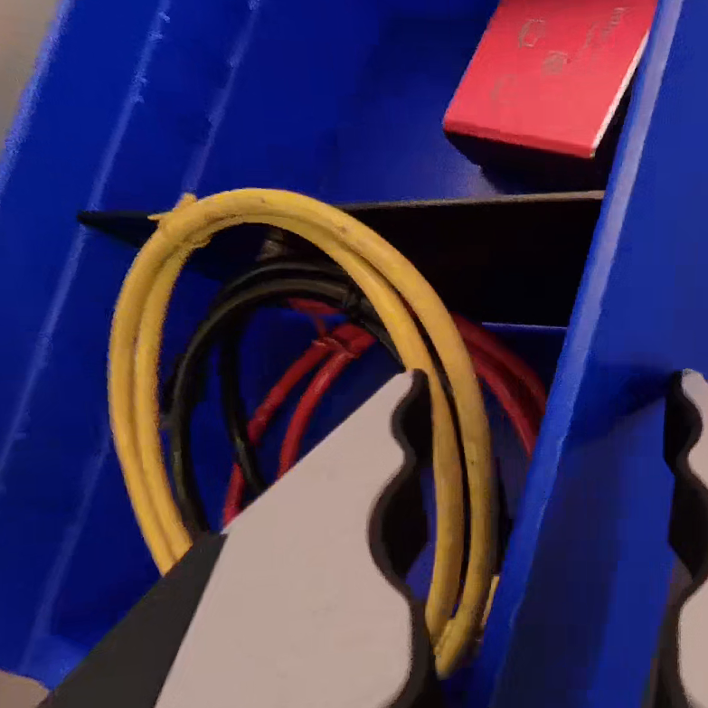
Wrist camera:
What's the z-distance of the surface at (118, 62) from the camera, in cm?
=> 27.2 cm
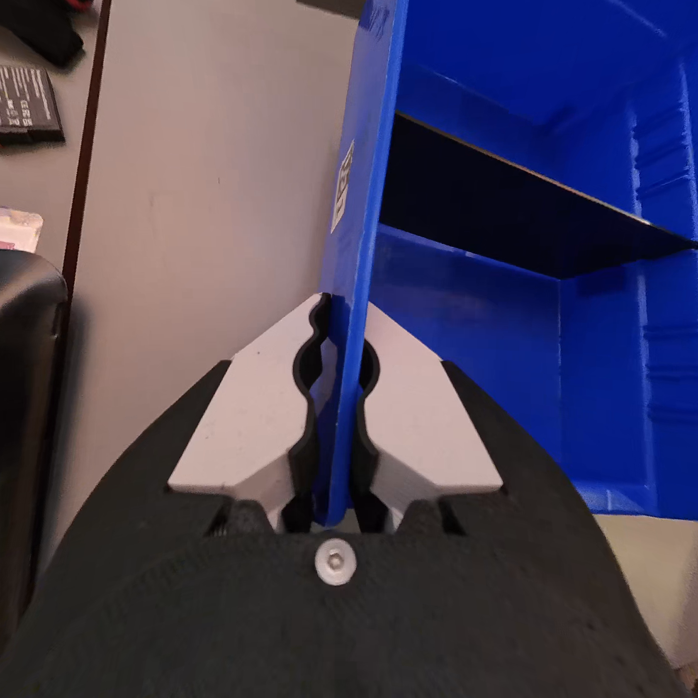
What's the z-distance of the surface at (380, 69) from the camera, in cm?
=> 11.3 cm
